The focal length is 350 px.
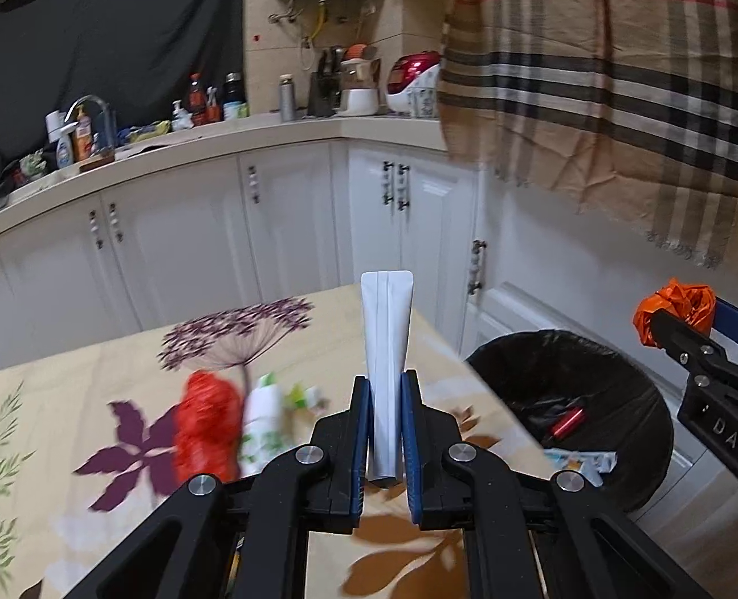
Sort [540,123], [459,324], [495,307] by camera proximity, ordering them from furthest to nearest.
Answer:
1. [459,324]
2. [495,307]
3. [540,123]

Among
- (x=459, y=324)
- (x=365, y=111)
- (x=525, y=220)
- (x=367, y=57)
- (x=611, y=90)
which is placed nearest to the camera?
(x=611, y=90)

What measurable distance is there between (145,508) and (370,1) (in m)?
1.775

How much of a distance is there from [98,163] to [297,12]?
105.9cm

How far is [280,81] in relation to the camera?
1.248 meters

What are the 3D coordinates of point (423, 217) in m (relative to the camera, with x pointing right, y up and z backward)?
(0.129, 0.197, -0.815)

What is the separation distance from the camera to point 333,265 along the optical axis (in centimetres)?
125.6

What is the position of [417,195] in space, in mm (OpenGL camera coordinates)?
(115, 250, -811)

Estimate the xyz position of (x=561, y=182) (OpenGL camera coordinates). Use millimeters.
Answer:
(255, 158, -398)

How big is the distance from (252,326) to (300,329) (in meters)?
0.052

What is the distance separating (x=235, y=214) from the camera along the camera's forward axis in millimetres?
993

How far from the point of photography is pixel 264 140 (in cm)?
91.3

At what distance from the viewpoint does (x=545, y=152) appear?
409 millimetres

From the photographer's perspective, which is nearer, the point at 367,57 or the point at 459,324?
the point at 459,324

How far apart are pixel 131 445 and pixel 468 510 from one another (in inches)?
10.48

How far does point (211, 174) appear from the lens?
2.949ft

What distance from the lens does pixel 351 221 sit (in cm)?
118.5

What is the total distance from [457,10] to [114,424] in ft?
2.330

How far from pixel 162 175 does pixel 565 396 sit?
1.071 metres

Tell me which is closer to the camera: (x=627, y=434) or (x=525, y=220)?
(x=627, y=434)

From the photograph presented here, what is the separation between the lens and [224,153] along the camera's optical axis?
2.863ft

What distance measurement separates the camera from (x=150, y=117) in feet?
3.741

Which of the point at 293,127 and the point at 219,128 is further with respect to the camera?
the point at 219,128
